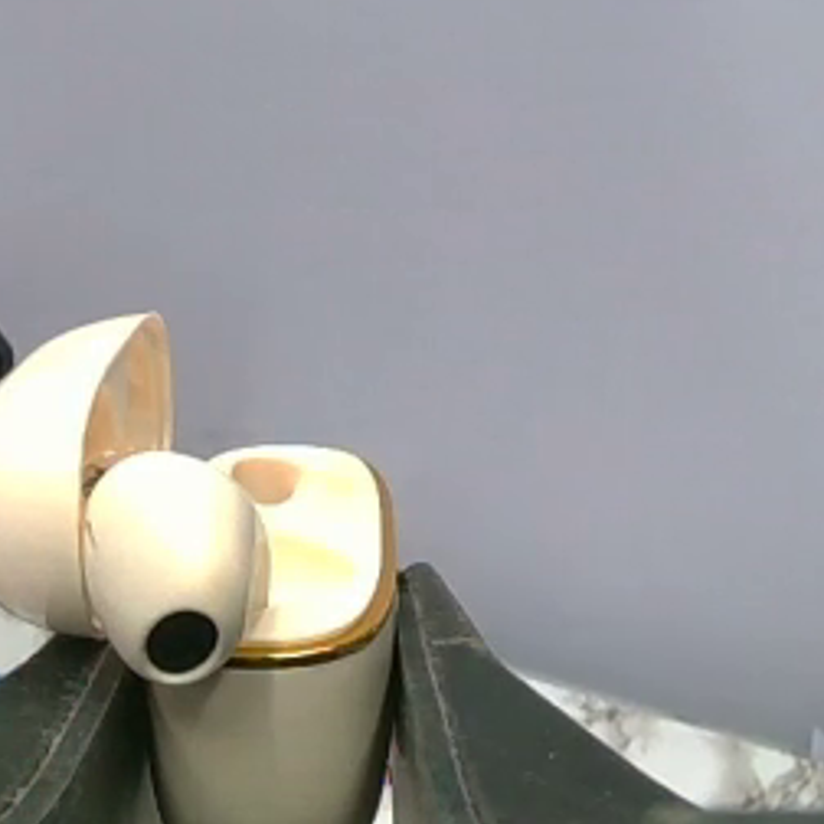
How about the earbud at (178, 547), does it exceed 0.03 m across? Write 1 for yes and 0 for no.
0
Tell me how far into the scene the pale beige charging case at (266, 747) sits, measured from the camera. Roughly is fine.
0.11 m
